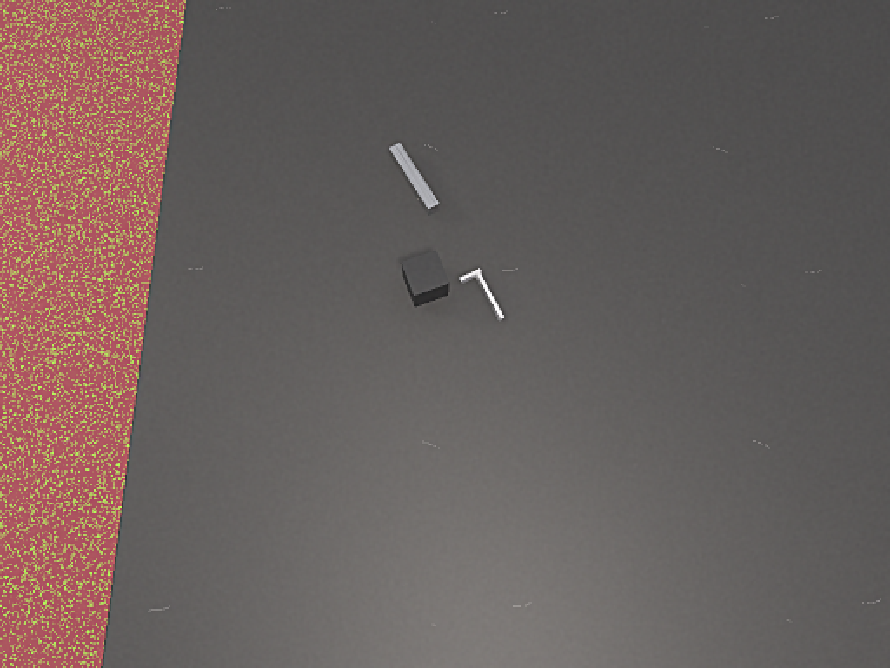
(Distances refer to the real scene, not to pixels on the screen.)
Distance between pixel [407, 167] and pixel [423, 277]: 9.8 cm
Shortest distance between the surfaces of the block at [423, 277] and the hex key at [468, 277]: 1.2 cm
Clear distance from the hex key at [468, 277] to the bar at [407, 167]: 5.7 cm
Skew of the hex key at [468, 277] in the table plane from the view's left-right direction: 64 degrees
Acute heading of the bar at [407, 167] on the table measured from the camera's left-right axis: 59 degrees
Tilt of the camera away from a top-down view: 15 degrees
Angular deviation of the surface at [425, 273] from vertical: 90 degrees
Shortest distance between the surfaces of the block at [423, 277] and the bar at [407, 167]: 4.0 cm
